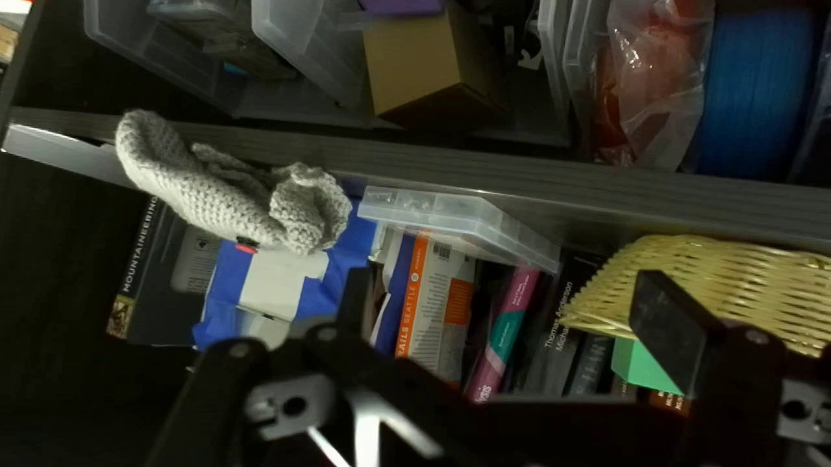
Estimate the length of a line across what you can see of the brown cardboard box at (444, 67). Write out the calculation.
True size ≈ 14.6 cm
Endpoints: (370, 82), (497, 57)
Apparent size = sqrt((497 - 370)^2 + (82 - 57)^2) = 129 px
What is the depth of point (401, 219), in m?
0.318
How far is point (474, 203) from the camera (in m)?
0.290
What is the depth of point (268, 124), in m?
0.748
